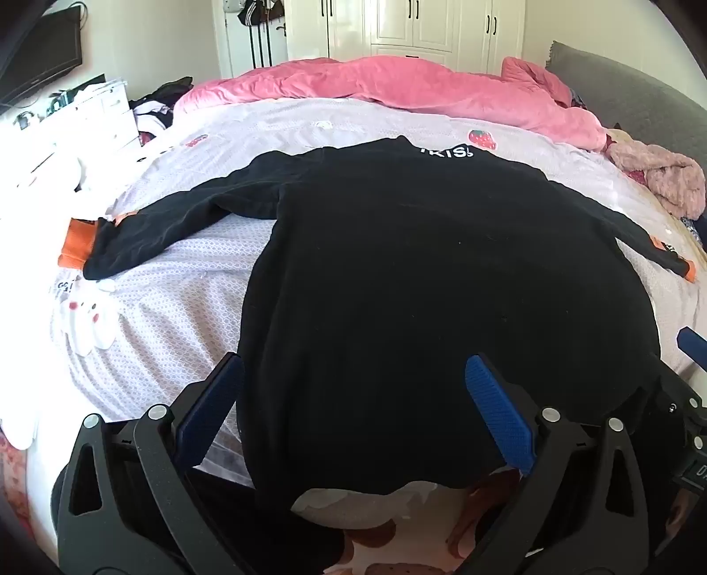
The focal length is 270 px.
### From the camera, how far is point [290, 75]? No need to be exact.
67 centimetres.

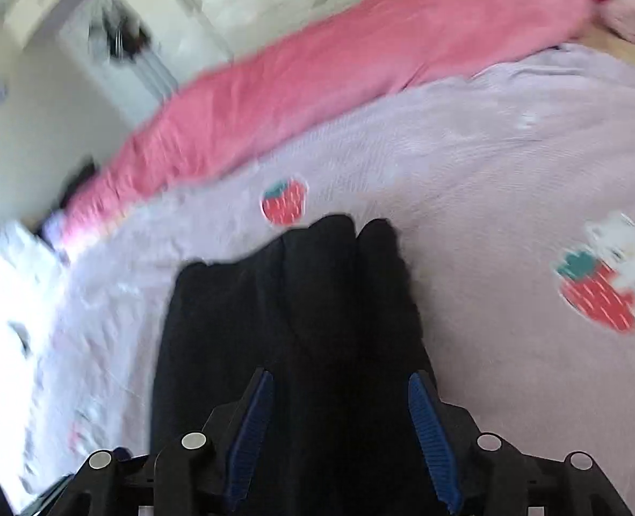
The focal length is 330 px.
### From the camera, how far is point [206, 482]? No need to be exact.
6 centimetres.

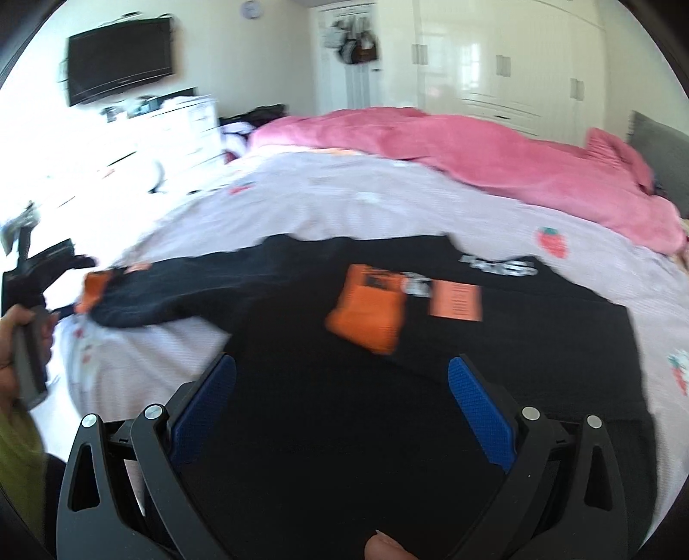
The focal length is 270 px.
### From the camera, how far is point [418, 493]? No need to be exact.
11 centimetres.

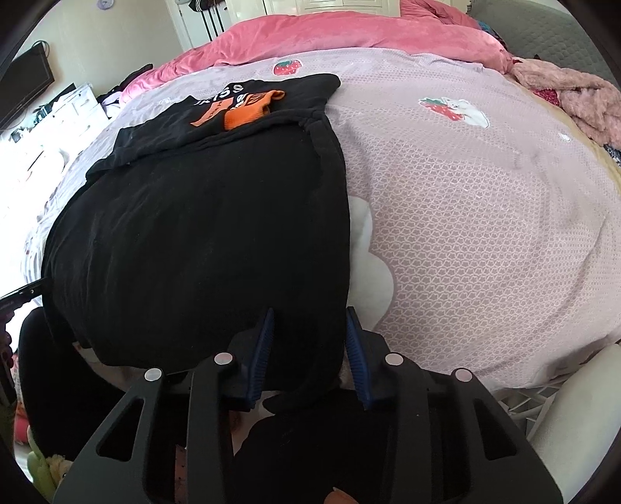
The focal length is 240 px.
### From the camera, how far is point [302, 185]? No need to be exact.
15 centimetres.

